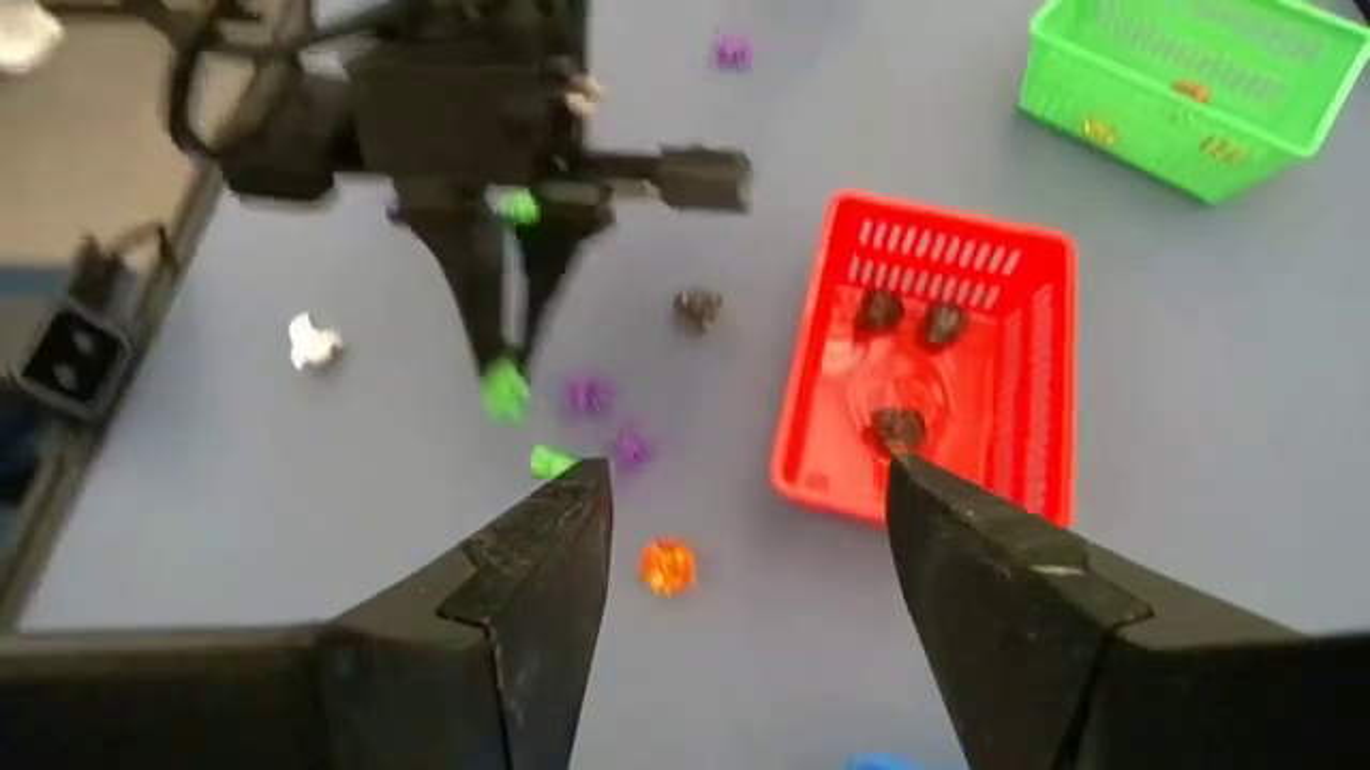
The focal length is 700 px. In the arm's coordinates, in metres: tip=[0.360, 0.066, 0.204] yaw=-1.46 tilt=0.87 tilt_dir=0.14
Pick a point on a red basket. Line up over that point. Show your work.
Red basket: at (987, 388)
Spot straight below the gripper: (719, 667)
Error right in the picture ≈ 0.135 m
Error up in the picture ≈ 0.127 m
Picture right, in the arm's axes = (cos(yaw), sin(yaw)) = (cos(-1.46), sin(-1.46)) = (0.111, -0.994)
Picture up, in the arm's axes = (-sin(yaw), cos(yaw)) = (0.994, 0.111)
Move = error right · picture right + error up · picture up = 0.135 · (0.111, -0.994) + 0.127 · (0.994, 0.111) = (0.141, -0.120) m
Goal = tip + move = (0.360, 0.066) + (0.141, -0.120) = (0.501, -0.054) m
Distance to move = √(0.141² + (-0.120)²) = 0.185 m
Lined up before moving (within 0.02 m)? 0.185 ≥ 0.02, so no
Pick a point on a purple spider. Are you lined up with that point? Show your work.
Purple spider: at (587, 388)
Spot straight below the gripper: (719, 667)
Error right in the picture ≈ -0.063 m
Error up in the picture ≈ 0.128 m
Picture right, in the arm's axes = (cos(yaw), sin(yaw)) = (cos(-1.46), sin(-1.46)) = (0.111, -0.994)
Picture up, in the arm's axes = (-sin(yaw), cos(yaw)) = (0.994, 0.111)
Move = error right · picture right + error up · picture up = -0.063 · (0.111, -0.994) + 0.128 · (0.994, 0.111) = (0.120, 0.077) m
Goal = tip + move = (0.360, 0.066) + (0.120, 0.077) = (0.480, 0.143) m
Distance to move = √(0.120² + 0.077²) = 0.143 m
Lined up (within 0.02 m)? 0.143 ≥ 0.02, so no
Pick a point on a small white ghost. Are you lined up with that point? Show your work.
Small white ghost: at (315, 343)
Spot straight below the gripper: (719, 667)
Error right in the picture ≈ -0.202 m
Error up in the picture ≈ 0.149 m
Picture right, in the arm's axes = (cos(yaw), sin(yaw)) = (cos(-1.46), sin(-1.46)) = (0.111, -0.994)
Picture up, in the arm's axes = (-sin(yaw), cos(yaw)) = (0.994, 0.111)
Move = error right · picture right + error up · picture up = -0.202 · (0.111, -0.994) + 0.149 · (0.994, 0.111) = (0.126, 0.217) m
Goal = tip + move = (0.360, 0.066) + (0.126, 0.217) = (0.486, 0.283) m
Distance to move = √(0.126² + 0.217²) = 0.251 m
Lined up (within 0.02 m)? 0.251 ≥ 0.02, so no
